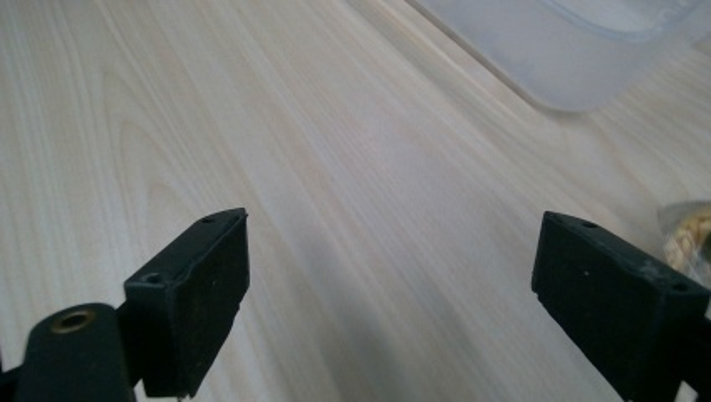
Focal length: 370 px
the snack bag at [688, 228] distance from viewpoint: 12 cm
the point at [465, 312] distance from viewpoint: 13 cm
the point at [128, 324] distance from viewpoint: 6 cm
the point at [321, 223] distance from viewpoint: 15 cm
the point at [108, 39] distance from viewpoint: 21 cm
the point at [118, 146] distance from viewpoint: 18 cm
